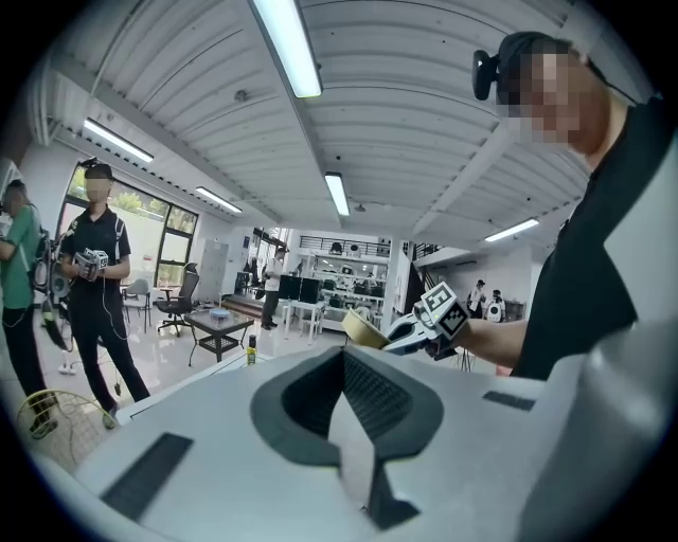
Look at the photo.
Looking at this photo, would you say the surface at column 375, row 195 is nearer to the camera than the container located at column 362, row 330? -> No.
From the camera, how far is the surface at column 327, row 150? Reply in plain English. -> The camera sees the surface at column 327, row 150 at a depth of 1.74 metres.
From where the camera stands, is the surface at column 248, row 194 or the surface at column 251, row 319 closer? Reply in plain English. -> In the depth comparison of the surface at column 248, row 194 and the surface at column 251, row 319, the closer one is the surface at column 251, row 319.
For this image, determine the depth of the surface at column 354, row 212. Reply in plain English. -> As far as I can tell, the surface at column 354, row 212 is 3.52 metres from the camera.
